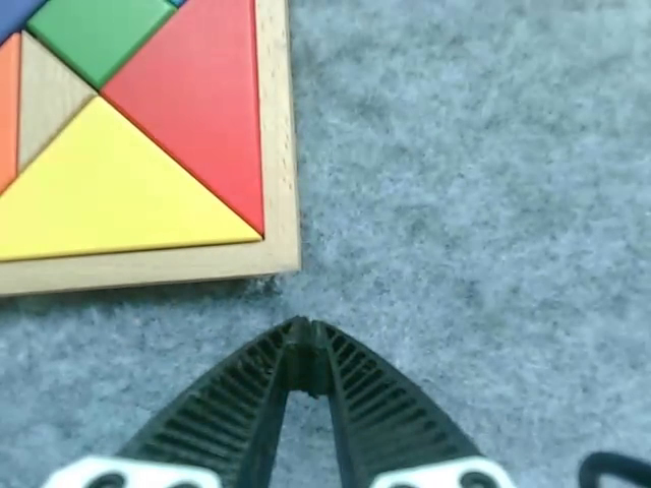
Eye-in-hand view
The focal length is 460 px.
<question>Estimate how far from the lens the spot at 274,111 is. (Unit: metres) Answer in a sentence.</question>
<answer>The depth of the spot at 274,111 is 0.137 m.</answer>
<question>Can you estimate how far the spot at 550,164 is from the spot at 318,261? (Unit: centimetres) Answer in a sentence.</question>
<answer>The spot at 318,261 and the spot at 550,164 are 7.5 cm apart.</answer>
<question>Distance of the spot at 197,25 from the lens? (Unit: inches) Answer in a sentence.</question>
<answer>The depth of the spot at 197,25 is 5.6 in.</answer>
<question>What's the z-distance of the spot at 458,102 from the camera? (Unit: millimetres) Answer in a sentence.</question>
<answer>The camera sees the spot at 458,102 at a depth of 143 mm.</answer>
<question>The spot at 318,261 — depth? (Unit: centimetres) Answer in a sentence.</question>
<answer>The distance between the lens and the spot at 318,261 is 13.7 cm.</answer>
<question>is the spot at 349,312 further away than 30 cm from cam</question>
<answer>no</answer>
